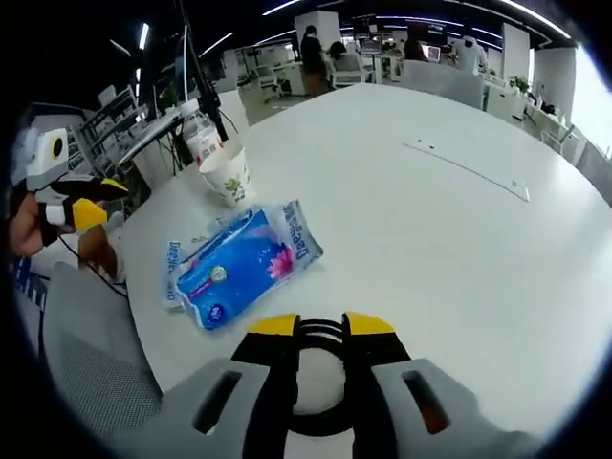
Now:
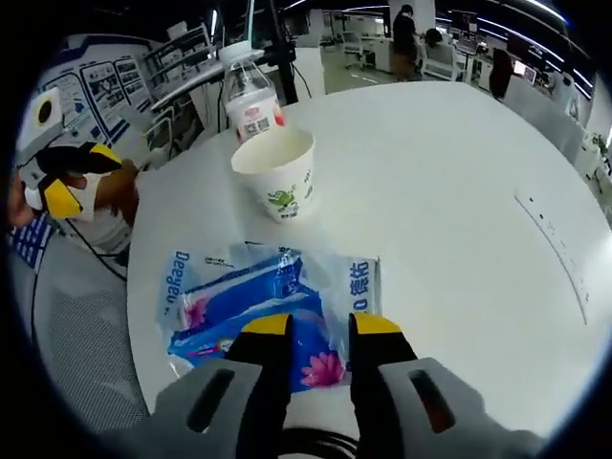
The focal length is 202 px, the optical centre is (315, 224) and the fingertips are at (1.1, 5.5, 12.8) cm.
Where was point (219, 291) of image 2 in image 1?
[205, 248]
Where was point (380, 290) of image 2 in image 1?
[303, 216]
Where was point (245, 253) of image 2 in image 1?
[217, 226]
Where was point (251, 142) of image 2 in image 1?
[208, 158]
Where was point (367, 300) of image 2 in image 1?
[296, 220]
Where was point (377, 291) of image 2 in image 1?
[301, 217]
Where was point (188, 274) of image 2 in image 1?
[181, 254]
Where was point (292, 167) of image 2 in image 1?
[235, 161]
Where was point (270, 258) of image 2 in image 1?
[233, 220]
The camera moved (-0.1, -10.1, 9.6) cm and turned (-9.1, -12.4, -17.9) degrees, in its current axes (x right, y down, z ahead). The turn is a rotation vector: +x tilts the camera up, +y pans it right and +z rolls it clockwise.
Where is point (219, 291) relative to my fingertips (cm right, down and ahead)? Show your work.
Match in image 1: (205, 248)
Lens distortion: too large to triangulate
Depth ≈ 15.3 cm
Right of the camera ≈ -8.3 cm
Down from the camera ≈ 5.8 cm
Offset = (right, down, depth) - fingertips = (-8.3, 5.8, 15.3) - (1.1, 5.5, 12.8) = (-9.4, 0.3, 2.5) cm
Would the fingertips close on that exact spot? no
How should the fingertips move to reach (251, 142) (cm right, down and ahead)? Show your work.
Match in image 1: (208, 158)
Lens distortion: too large to triangulate
Depth ≈ 17.4 cm
Right of the camera ≈ -6.1 cm
Down from the camera ≈ -7.7 cm
Offset = (right, down, depth) - fingertips = (-6.1, -7.7, 17.4) - (1.1, 5.5, 12.8) = (-7.2, -13.2, 4.6) cm
Would the fingertips close on that exact spot? no
